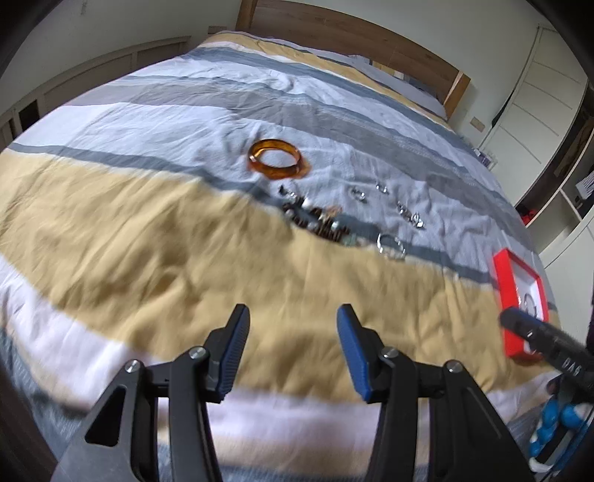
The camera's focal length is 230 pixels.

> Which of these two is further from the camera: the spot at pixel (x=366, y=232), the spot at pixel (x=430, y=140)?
the spot at pixel (x=430, y=140)
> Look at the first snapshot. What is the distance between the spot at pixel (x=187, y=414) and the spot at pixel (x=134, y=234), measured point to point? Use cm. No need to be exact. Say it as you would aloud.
seventeen centimetres
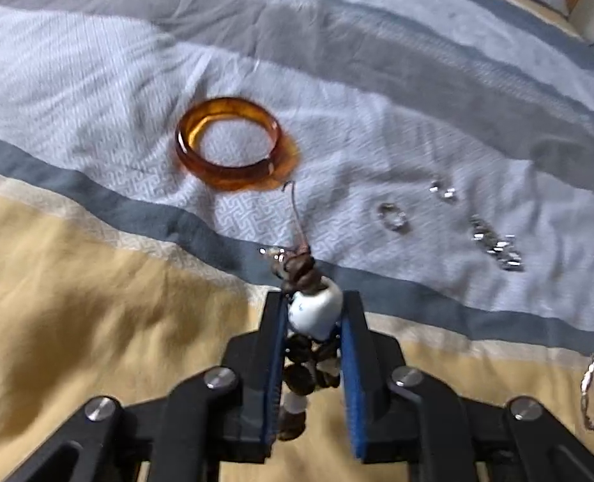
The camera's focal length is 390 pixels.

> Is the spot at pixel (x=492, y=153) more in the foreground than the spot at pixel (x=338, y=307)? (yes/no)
no
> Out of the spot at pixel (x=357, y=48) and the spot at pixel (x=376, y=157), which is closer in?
the spot at pixel (x=376, y=157)
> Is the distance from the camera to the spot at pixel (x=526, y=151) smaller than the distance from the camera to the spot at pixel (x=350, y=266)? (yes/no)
no
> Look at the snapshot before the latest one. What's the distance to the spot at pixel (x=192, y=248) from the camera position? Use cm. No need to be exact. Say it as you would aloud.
eighteen centimetres
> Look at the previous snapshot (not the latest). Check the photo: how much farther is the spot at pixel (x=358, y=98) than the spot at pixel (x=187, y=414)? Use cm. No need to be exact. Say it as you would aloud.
sixty-three centimetres
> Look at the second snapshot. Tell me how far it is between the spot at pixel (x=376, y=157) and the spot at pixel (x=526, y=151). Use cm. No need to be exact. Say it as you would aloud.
twenty centimetres
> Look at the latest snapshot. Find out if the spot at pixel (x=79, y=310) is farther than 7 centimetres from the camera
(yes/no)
yes
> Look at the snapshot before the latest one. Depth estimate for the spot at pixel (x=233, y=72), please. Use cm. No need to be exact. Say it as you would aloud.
fifty-six centimetres
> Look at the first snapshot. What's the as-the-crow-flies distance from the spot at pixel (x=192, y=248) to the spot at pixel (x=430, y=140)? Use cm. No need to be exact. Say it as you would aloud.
eighty-two centimetres
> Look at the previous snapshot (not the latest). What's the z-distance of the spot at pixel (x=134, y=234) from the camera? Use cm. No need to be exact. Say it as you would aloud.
sixteen centimetres
